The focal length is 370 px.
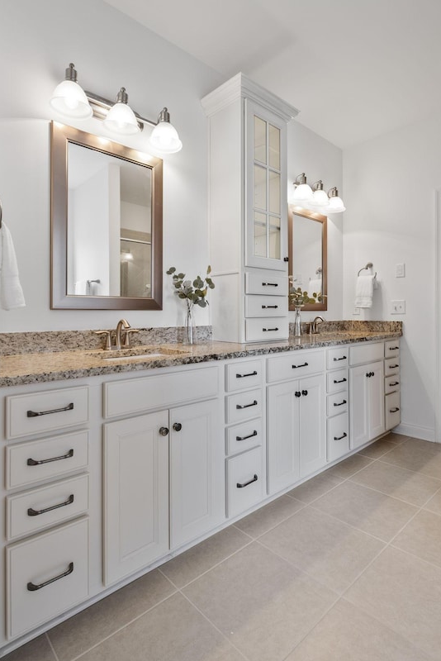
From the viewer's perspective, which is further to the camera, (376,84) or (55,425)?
(376,84)

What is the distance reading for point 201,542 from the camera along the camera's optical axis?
1808 mm

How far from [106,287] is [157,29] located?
157cm

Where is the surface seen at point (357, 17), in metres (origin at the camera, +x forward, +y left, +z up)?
(2.00, -0.77, 1.77)

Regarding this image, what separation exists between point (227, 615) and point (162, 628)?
23cm

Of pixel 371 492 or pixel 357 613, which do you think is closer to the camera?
pixel 357 613

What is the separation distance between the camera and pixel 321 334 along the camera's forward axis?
3.20 meters

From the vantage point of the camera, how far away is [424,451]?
2897 mm

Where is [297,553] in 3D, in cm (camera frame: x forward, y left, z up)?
(172, -35, -99)

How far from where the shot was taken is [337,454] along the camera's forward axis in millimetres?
2523

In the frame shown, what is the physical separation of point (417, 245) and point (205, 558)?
2860 millimetres

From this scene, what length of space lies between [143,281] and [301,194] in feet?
5.38

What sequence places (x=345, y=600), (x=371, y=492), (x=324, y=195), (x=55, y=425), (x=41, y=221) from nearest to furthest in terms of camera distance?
(x=55, y=425) → (x=345, y=600) → (x=41, y=221) → (x=371, y=492) → (x=324, y=195)

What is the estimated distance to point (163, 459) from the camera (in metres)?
1.53

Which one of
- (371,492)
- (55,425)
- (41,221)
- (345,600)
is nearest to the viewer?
(55,425)

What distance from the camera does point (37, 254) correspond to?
1.71m

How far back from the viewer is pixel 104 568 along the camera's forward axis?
1.37 meters

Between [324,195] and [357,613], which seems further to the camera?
[324,195]

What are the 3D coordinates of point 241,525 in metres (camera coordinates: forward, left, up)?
(1.94, -0.11, -0.98)

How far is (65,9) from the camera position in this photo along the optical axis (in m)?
1.77

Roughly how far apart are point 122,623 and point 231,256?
1820 mm

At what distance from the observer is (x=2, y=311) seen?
160cm

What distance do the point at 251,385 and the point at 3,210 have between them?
140 cm
